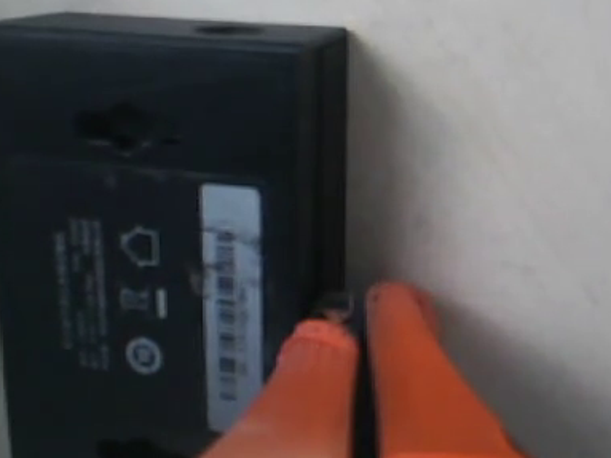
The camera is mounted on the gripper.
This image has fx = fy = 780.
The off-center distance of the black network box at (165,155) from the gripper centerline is 28 millimeters left.
